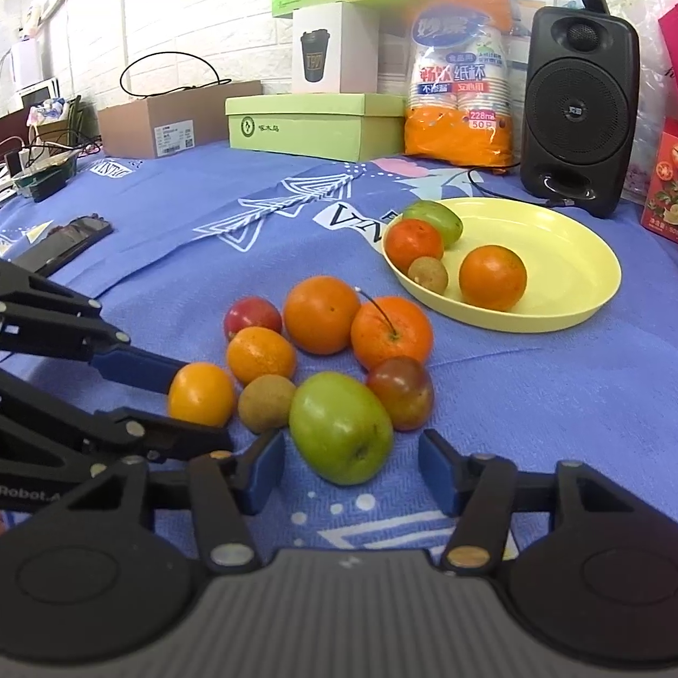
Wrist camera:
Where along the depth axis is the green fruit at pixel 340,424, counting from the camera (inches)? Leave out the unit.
5.2
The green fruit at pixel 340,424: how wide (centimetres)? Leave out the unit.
4.2
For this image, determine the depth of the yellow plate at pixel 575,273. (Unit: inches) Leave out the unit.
10.7
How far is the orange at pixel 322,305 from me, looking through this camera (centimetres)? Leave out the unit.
20.5
